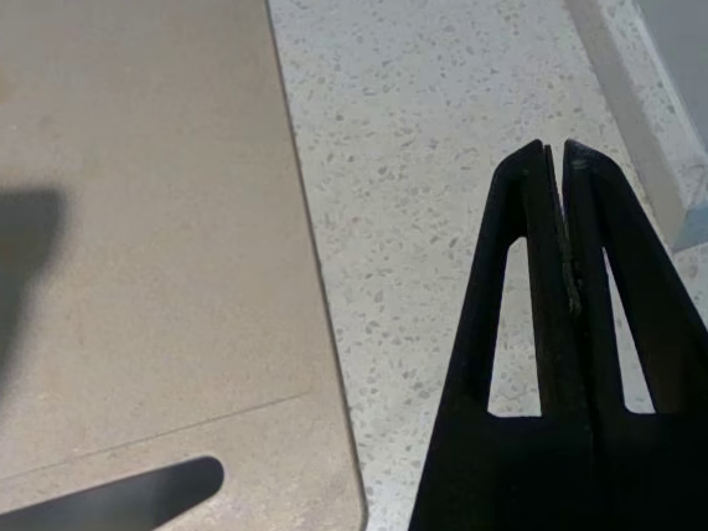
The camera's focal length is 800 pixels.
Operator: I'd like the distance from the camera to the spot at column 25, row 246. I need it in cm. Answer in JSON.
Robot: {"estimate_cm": 38.9}
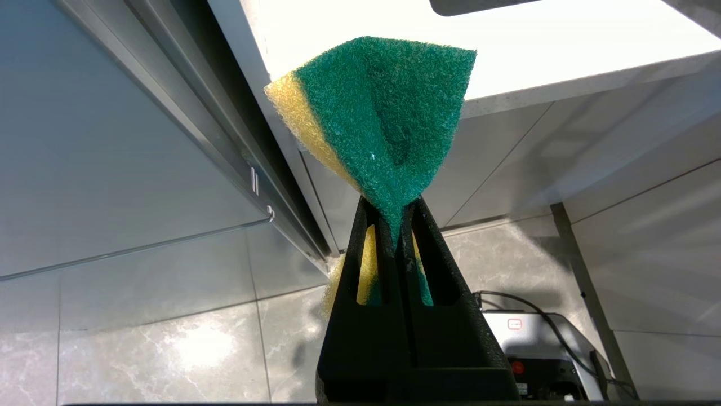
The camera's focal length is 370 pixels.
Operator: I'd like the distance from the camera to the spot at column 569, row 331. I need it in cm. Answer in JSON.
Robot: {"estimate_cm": 84.6}
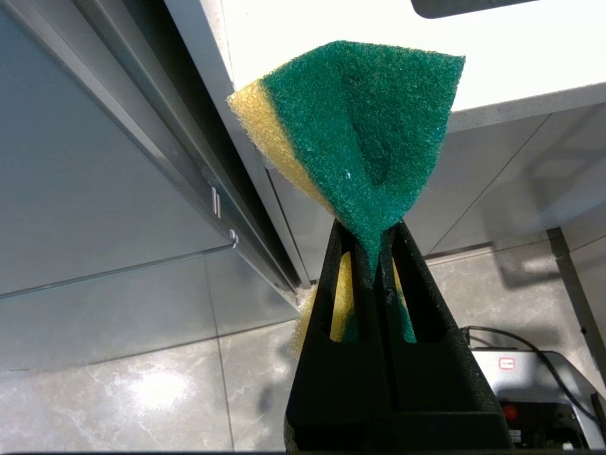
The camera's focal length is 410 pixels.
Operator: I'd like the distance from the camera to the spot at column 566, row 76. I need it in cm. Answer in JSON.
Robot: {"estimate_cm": 34.7}
